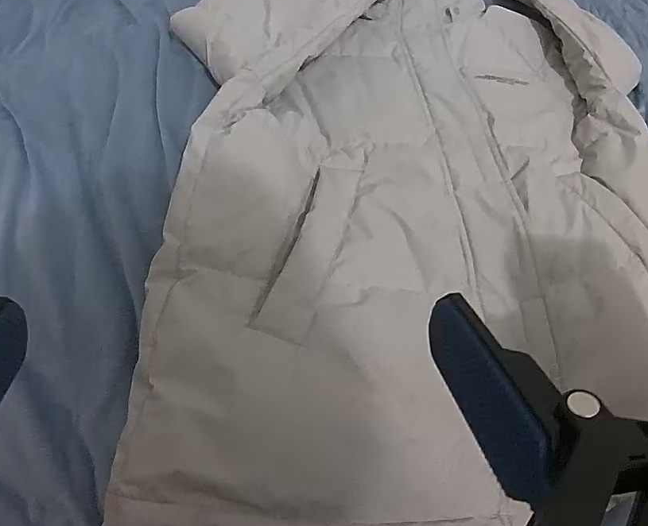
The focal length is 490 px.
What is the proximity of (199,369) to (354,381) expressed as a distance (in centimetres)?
9.2

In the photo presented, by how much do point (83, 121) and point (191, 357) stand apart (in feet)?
1.172

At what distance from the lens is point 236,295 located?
0.327m

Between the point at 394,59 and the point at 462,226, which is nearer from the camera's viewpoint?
the point at 462,226

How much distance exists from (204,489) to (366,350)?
12.3cm

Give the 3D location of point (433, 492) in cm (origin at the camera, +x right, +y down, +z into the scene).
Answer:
(6.6, 12.9, 25.1)

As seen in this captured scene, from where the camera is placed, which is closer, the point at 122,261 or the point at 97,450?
the point at 97,450

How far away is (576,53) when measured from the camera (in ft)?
1.656

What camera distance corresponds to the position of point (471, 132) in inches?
16.96

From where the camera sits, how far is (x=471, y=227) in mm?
355

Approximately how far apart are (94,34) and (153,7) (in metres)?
0.107

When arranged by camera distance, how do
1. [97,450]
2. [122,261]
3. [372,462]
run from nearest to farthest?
[372,462] → [97,450] → [122,261]

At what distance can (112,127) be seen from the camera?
50.0 centimetres

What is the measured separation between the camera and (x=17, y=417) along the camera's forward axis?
320mm

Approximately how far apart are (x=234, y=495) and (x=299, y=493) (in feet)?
0.113

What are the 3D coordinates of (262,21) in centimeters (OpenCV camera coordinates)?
(-6.1, -26.3, 49.3)

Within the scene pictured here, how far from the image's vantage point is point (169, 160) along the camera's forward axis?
1.592ft

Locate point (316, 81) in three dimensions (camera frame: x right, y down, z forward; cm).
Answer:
(-0.4, -17.7, 46.4)

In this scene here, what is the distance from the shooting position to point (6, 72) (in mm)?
535

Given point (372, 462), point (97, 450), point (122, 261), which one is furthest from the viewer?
point (122, 261)

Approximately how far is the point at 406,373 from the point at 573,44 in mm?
463

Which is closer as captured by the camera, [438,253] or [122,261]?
[438,253]

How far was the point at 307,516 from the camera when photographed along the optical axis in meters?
0.244
